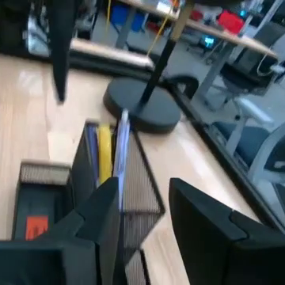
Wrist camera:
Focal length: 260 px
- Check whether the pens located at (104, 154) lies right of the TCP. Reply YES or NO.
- NO.
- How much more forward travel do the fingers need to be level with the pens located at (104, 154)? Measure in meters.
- That'd be 0.117 meters.
